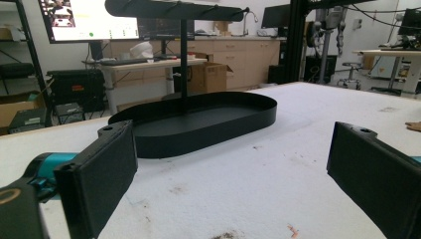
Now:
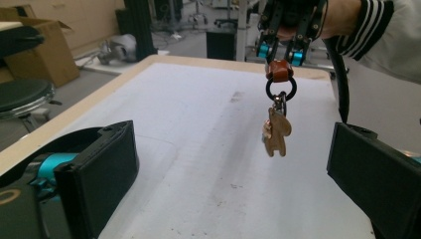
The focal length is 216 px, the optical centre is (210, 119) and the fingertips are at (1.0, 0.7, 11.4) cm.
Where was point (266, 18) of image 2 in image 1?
out of view
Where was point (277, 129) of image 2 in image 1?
out of view
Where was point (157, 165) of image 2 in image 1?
[290, 124]
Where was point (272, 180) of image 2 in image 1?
out of view
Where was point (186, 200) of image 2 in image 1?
[312, 144]
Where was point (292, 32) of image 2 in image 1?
out of view
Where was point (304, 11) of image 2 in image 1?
out of view
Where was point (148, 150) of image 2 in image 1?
[284, 117]
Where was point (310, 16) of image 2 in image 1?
out of view
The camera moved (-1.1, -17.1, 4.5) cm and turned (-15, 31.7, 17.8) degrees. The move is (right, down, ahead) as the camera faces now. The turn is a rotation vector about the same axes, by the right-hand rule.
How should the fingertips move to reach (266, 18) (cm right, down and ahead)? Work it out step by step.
Match in image 1: out of view, so can't triangulate
Depth: about 27.2 cm
Right of the camera = (x - centre x) * depth / focal length = (266 - 210) * 27.2 / 216 = 7.1 cm
Down from the camera = (y - centre y) * depth / focal length = (18 - 119) * 27.2 / 216 = -12.7 cm
From the fingertips = (right, down, depth) - fingertips = (7.1, -12.7, 27.2) - (1.0, 0.7, 11.4) = (6.1, -13.4, 15.8) cm
Between the fingers? no
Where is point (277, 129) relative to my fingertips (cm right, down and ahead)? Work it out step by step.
Match in image 1: out of view, so can't triangulate
Depth: about 20.3 cm
Right of the camera = (x - centre x) * depth / focal length = (277 - 210) * 20.3 / 216 = 6.3 cm
Down from the camera = (y - centre y) * depth / focal length = (129 - 119) * 20.3 / 216 = 0.9 cm
From the fingertips = (right, down, depth) - fingertips = (6.3, 0.9, 20.3) - (1.0, 0.7, 11.4) = (5.3, 0.2, 8.9) cm
Between the fingers? no
